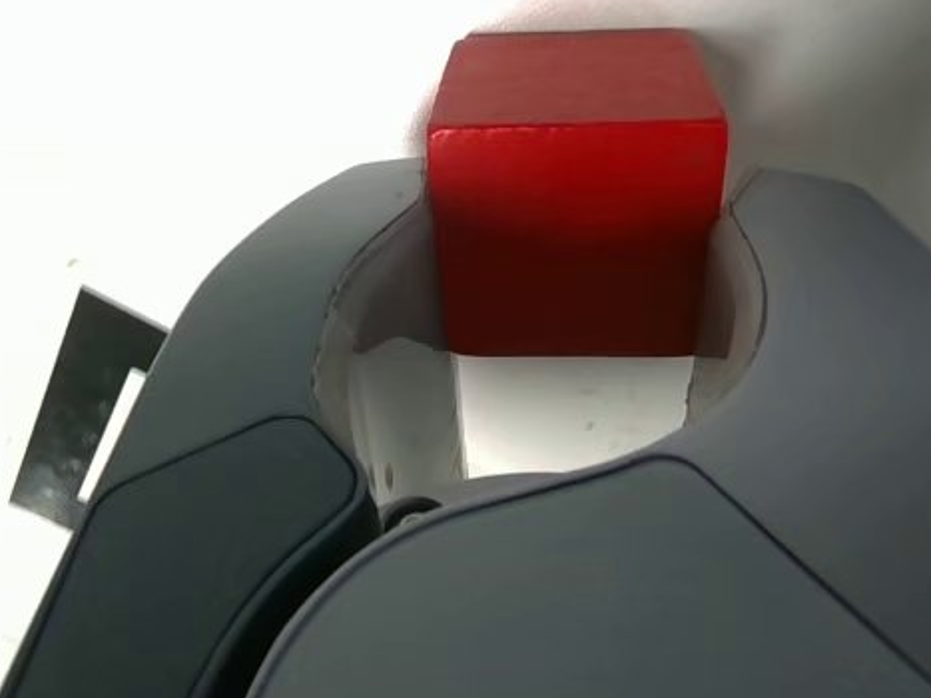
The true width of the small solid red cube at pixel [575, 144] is 39mm.
